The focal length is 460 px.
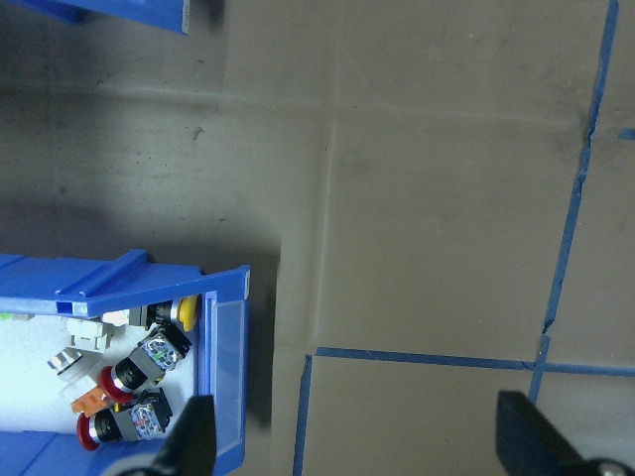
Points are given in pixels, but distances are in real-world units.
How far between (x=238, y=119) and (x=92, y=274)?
0.599 feet

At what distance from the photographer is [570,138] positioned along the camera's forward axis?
1.399 ft

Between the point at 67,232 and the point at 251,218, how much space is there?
0.584ft

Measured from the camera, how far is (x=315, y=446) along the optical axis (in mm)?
499

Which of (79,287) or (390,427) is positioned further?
(390,427)

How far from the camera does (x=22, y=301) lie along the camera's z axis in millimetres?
314

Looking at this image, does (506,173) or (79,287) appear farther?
(506,173)

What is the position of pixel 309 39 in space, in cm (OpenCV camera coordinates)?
(-1.1, -17.5, 40.6)

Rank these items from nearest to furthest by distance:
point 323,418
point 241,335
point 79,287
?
point 79,287, point 241,335, point 323,418

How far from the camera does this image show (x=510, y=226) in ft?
1.460

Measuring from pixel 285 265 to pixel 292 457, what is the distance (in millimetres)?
220

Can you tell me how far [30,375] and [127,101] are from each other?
289 mm

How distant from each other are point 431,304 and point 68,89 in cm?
39.7

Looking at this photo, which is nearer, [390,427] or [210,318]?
[210,318]

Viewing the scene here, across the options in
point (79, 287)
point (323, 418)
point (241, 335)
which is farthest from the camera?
point (323, 418)

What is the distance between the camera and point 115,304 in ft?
1.077

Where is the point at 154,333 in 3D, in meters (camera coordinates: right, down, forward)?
(-0.153, 0.088, 0.421)

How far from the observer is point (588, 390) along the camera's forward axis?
48.7 cm

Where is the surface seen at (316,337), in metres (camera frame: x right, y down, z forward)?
(-0.006, 0.103, 0.470)

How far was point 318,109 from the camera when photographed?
41.9 cm

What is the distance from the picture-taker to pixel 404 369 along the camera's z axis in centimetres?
47.9

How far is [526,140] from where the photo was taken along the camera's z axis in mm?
427

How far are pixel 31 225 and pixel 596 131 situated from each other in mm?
542
